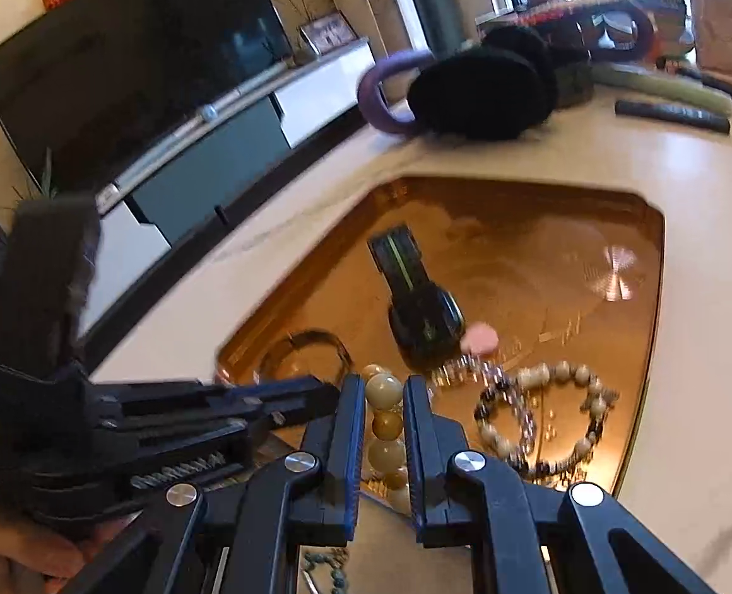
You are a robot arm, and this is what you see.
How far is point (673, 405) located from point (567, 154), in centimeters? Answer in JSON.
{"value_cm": 26.4}

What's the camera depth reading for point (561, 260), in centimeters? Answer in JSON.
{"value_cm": 23.4}

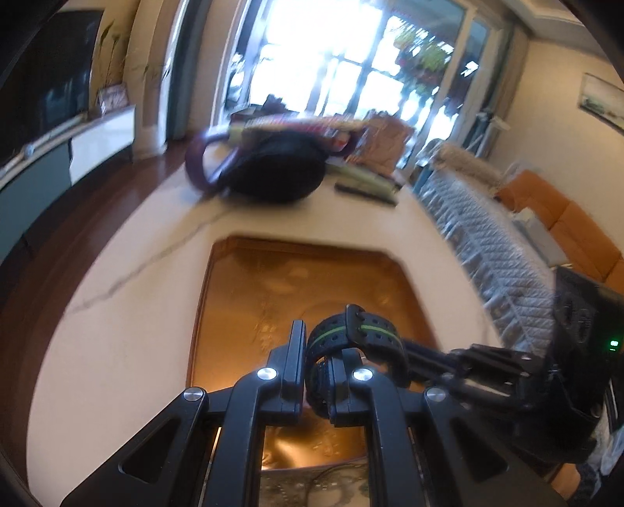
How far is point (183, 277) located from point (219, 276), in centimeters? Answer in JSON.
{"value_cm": 4.2}

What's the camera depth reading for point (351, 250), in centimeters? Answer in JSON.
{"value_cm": 32.6}

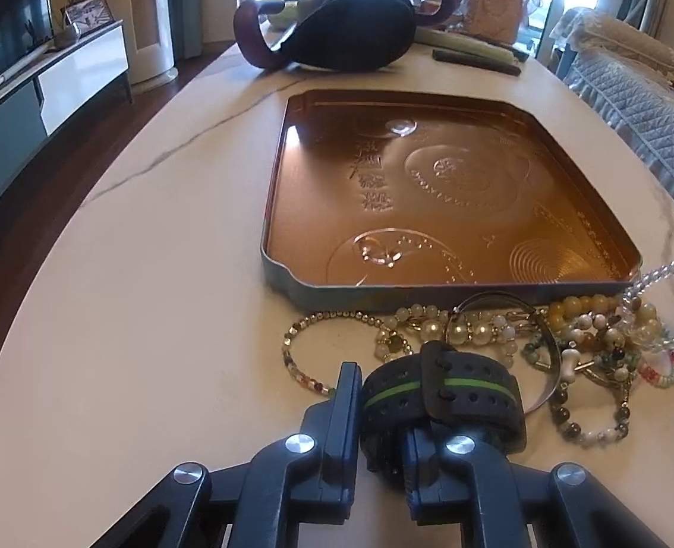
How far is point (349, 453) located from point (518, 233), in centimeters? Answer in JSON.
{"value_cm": 20.3}

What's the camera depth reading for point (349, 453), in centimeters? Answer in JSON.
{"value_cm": 7.6}

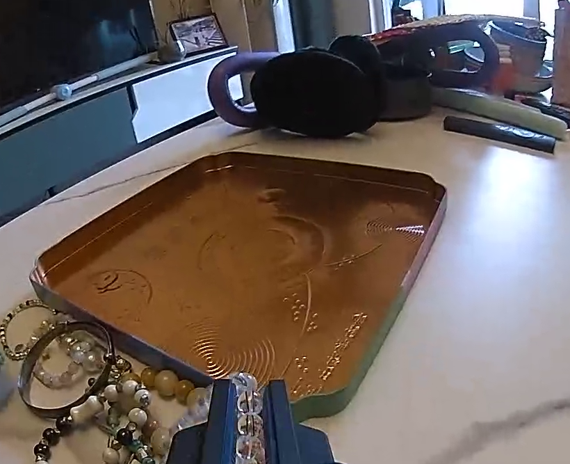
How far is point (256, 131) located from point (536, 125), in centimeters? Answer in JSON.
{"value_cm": 38.3}

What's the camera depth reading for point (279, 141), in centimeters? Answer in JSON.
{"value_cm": 51.3}

